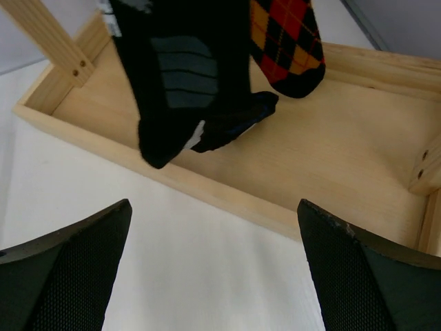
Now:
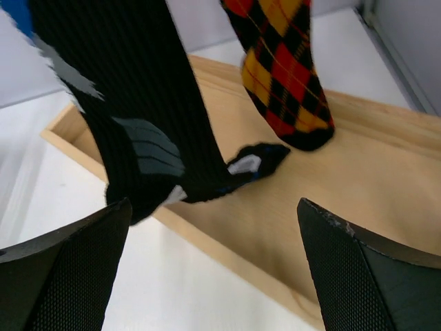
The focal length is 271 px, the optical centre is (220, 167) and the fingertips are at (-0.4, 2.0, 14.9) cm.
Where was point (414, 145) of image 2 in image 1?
[386, 84]
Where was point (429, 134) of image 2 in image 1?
[399, 71]
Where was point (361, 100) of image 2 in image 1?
[338, 46]
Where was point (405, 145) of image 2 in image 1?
[378, 85]
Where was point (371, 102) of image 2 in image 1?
[348, 47]
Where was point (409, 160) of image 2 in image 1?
[383, 99]
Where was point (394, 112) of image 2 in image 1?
[369, 54]
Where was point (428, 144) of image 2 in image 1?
[398, 81]
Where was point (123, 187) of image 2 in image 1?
[154, 122]
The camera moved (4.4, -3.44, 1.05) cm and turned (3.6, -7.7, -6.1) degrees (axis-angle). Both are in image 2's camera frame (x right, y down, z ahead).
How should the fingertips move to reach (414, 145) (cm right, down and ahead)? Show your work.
Same point in image 1: (386, 84)
Lens distortion: small
Corrected for the turn = (386, 84) rotated by (-3.6, 7.7, 6.1) degrees = (446, 116)
Disparity in x = 446 - 414 = 32 px
Pixels from centre = 446 - 220 = 226 px
Depth = (focal length * move right - pixels from centre * move ahead) / disparity = (271 * 4.4 - 226 * 1.05) / 32 = (1192.4 - 237.3) / 32 = 955.1 / 32 = 29.8 cm
Right of the camera: about 21.7 cm
Down from the camera: about -2.5 cm
Offset = (right, down, depth) - fingertips = (21.7, -2.5, 29.8) - (-0.4, 2.0, 14.9) = (22.1, -4.5, 14.9) cm
If I closed now, would that point be between the fingertips? no
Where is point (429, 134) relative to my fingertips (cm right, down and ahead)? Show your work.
Same point in image 1: (399, 71)
Lens distortion: small
Corrected for the turn = (399, 71) rotated by (-3.6, 7.7, 6.1) degrees = (462, 104)
Disparity in x = 462 - 429 = 33 px
Pixels from centre = 462 - 220 = 242 px
Depth = (focal length * move right - pixels from centre * move ahead) / disparity = (271 * 4.4 - 242 * 1.05) / 33 = (1192.4 - 254.1) / 33 = 938.3 / 33 = 28.4 cm
Right of the camera: about 22.3 cm
Down from the camera: about -3.6 cm
Offset = (right, down, depth) - fingertips = (22.3, -3.6, 28.4) - (-0.4, 2.0, 14.9) = (22.7, -5.6, 13.5) cm
If I closed now, would that point be between the fingertips? no
